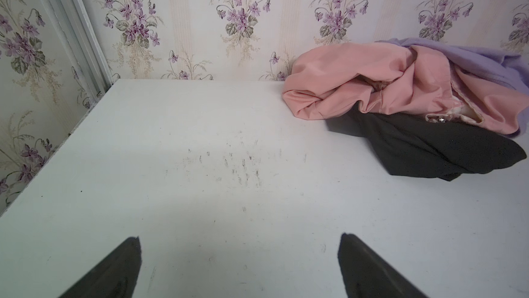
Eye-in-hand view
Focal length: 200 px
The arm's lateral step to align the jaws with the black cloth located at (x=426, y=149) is 25.6 centimetres to the right.
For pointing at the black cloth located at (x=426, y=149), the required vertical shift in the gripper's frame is down.
